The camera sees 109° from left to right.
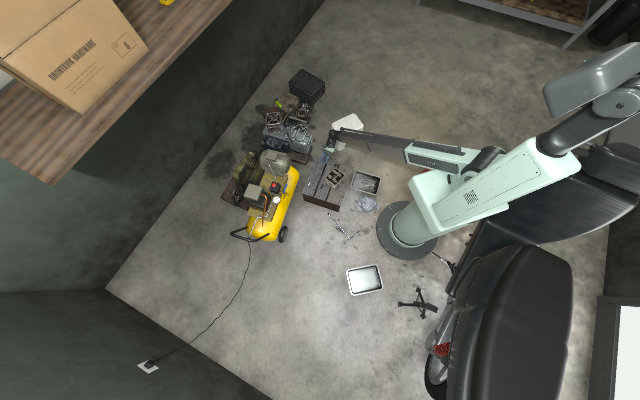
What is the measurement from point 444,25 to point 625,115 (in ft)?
10.143

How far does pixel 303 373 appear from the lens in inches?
60.70

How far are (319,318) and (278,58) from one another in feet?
8.392

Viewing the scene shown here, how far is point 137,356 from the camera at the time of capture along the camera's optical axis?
4.065 feet

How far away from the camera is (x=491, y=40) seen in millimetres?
2564

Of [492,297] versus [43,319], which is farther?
[43,319]

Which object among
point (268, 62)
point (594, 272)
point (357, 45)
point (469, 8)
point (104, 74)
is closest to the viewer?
point (104, 74)

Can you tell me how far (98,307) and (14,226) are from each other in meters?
0.670

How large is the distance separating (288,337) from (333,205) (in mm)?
997

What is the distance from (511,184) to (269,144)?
1.652 metres

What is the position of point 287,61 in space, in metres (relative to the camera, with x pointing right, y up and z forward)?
(-0.353, 1.506, 2.492)

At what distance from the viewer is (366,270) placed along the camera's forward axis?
69.14 inches

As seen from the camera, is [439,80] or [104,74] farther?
[439,80]

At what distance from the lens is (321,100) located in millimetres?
2309

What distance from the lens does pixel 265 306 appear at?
5.518 ft

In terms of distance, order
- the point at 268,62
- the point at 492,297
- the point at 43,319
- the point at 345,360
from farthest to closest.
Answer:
the point at 268,62
the point at 345,360
the point at 43,319
the point at 492,297

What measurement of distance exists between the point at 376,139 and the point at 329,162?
57.7 centimetres

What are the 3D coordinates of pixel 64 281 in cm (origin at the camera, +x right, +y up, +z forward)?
(-160.9, -51.3, 144.4)

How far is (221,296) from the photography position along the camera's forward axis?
67.24 inches

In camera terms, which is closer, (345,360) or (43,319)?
(43,319)

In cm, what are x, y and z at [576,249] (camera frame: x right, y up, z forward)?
(200.6, -38.7, 179.3)

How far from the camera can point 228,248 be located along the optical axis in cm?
182.6

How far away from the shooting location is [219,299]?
5.581ft
